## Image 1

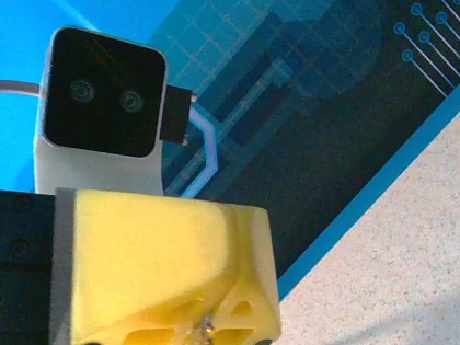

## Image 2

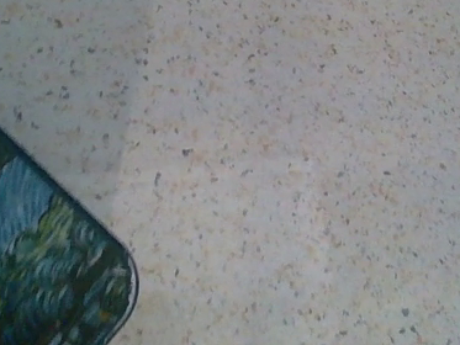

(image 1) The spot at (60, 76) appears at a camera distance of one hundred fifty-one millimetres.
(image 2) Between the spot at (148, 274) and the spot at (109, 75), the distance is eighty-eight millimetres.
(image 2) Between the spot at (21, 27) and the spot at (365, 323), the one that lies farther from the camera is the spot at (365, 323).
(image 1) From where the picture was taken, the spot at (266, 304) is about eighty-six millimetres away.
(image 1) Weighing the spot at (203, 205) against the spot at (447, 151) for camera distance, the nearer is the spot at (203, 205).
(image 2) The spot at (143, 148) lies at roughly two hundred eleven millimetres from the camera.
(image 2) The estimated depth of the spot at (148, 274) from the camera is two hundred one millimetres.
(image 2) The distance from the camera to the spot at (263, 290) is two hundred eighteen millimetres.
